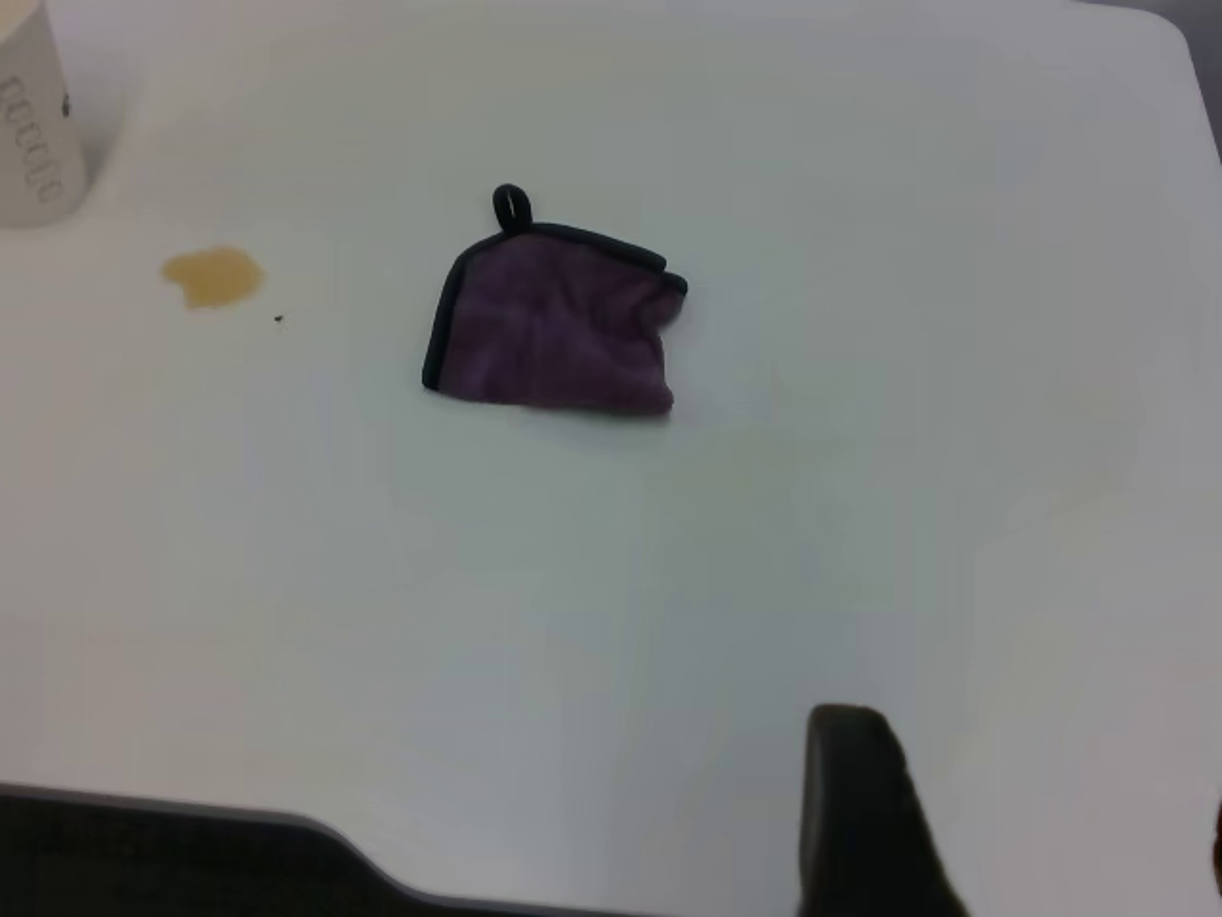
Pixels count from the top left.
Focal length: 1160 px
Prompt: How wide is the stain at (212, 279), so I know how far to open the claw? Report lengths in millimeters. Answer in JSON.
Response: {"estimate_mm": 42}

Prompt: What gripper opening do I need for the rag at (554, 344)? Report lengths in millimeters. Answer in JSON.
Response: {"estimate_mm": 112}

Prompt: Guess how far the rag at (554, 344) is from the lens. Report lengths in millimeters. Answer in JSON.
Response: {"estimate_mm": 566}

